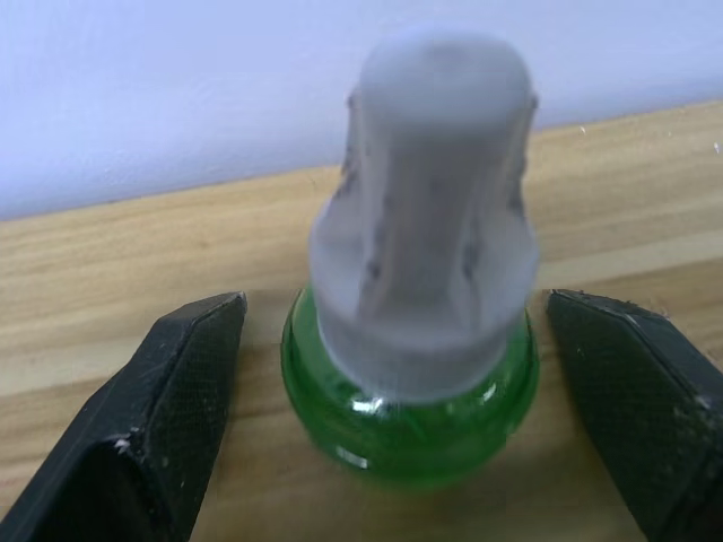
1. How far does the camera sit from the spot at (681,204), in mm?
Close to 123 millimeters.
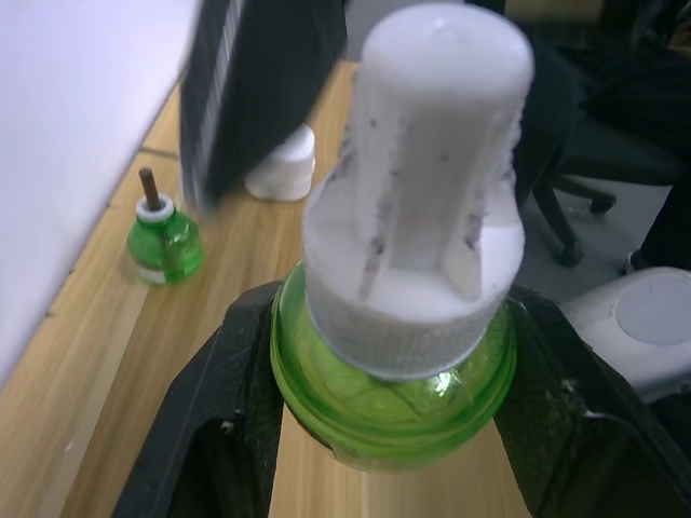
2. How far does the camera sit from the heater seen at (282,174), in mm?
Close to 322 millimeters.
